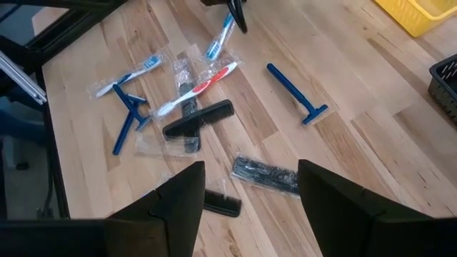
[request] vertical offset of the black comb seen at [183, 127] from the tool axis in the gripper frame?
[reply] down: 8 centimeters
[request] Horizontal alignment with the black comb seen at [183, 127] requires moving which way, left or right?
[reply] left
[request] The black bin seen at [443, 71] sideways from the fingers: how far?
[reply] right: 23 centimeters
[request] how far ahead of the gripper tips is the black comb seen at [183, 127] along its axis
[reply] 27 centimeters
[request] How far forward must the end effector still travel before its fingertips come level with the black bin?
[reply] 17 centimeters
